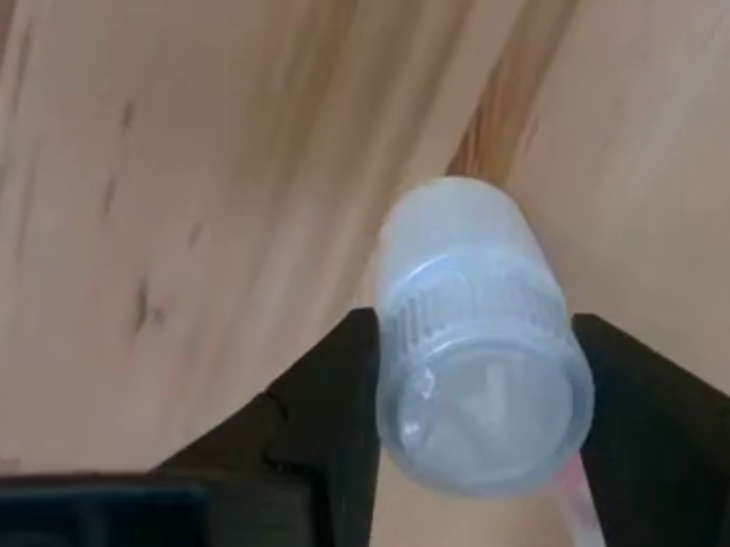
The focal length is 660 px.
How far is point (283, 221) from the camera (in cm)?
14.3
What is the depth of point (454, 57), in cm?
13.6
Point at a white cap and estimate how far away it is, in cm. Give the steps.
Pixel: (487, 378)
Edges: (382, 337), (571, 337)
Apparent size = 571 - 382 = 189 px
Physical size ~ 2.9 cm
Distance = focal length * physical size / apparent size = 660 * 2.9 / 189 = 10.1 cm
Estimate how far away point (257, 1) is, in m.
0.126
